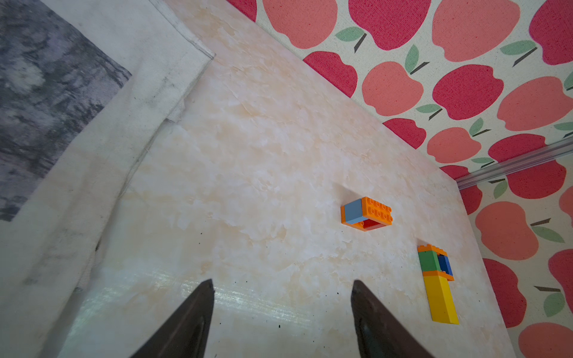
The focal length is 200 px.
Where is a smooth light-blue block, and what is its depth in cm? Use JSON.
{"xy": [353, 208], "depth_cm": 36.0}
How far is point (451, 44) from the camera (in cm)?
47.7
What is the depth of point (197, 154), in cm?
27.6
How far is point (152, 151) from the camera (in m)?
0.25
